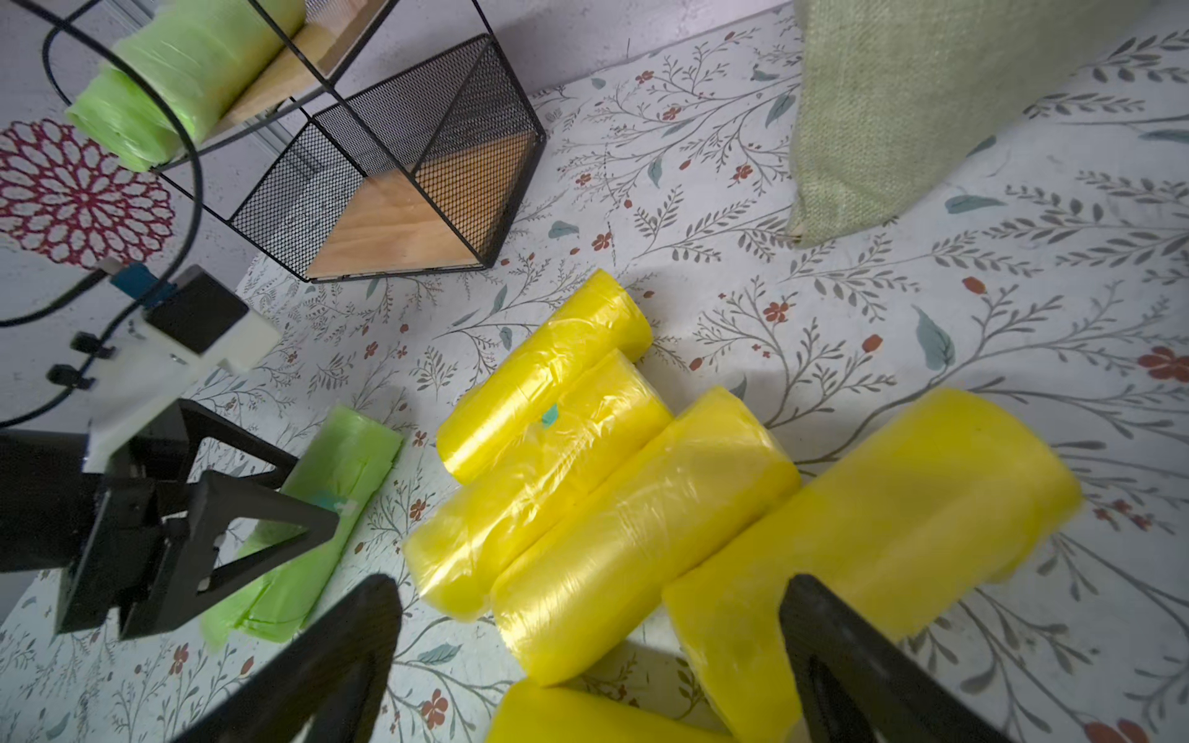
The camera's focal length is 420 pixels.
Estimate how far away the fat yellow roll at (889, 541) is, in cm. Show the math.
Physical size: about 13.0 cm
Edge pixels: (700, 681), (1035, 434)
Apparent size = sqrt((1035 - 700)^2 + (681 - 434)^2) = 416 px
Depth = focal length * physical size / apparent size = 420 * 13.0 / 416 = 13.1 cm
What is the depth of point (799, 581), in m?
0.091
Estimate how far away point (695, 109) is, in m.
0.354
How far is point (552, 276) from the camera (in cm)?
33.2
